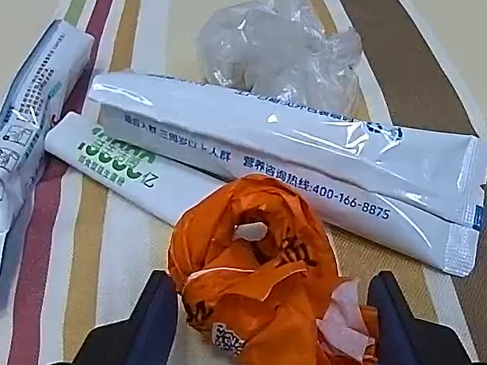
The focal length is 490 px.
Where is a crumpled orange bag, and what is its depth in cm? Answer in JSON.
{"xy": [266, 285], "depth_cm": 10.6}
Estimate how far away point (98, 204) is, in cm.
16.9
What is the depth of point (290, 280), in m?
0.108
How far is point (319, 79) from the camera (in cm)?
17.1
